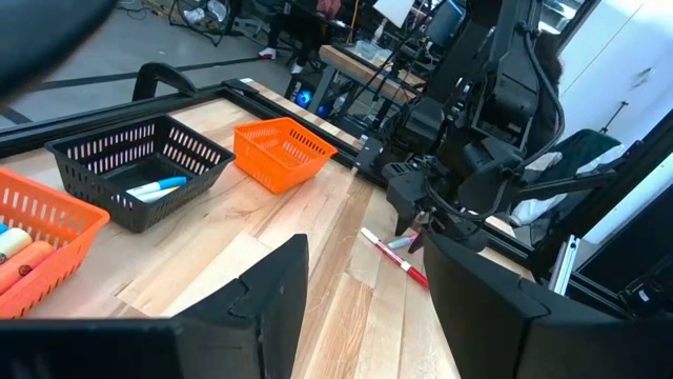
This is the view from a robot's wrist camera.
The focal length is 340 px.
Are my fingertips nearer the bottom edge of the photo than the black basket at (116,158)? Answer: Yes
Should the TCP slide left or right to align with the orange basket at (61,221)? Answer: Left
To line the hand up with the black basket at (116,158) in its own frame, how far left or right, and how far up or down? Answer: Left by 26.1 cm; down by 3.8 cm
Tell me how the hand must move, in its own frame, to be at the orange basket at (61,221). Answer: Left by 22.8 cm; down by 5.6 cm; forward by 14.3 cm
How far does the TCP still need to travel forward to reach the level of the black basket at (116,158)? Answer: Approximately 27.2 cm
